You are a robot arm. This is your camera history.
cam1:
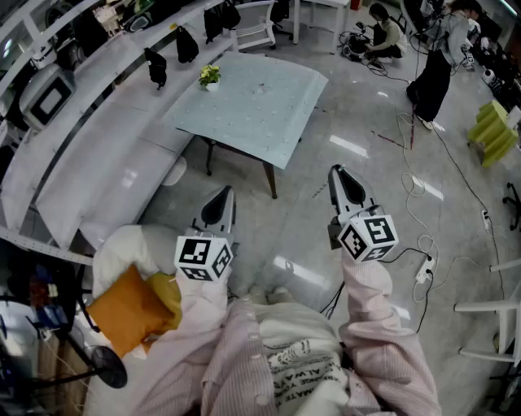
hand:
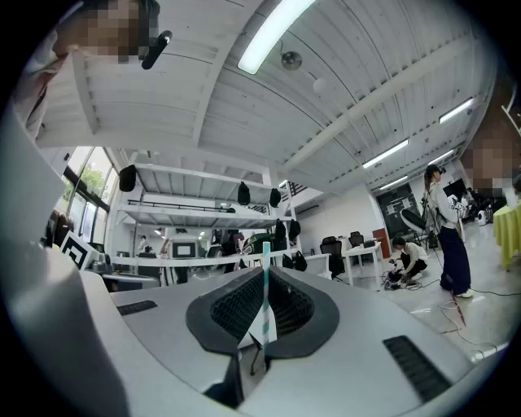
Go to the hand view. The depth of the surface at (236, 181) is 5 ft.
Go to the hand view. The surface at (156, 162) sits 7 ft from the camera.
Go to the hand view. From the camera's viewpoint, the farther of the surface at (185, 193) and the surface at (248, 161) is the surface at (248, 161).
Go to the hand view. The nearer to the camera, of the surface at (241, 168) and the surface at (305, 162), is the surface at (241, 168).
